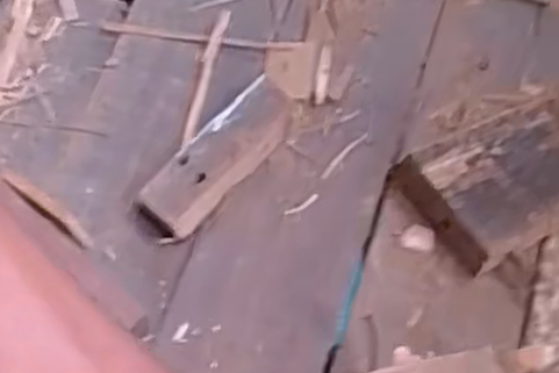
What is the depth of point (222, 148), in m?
0.583
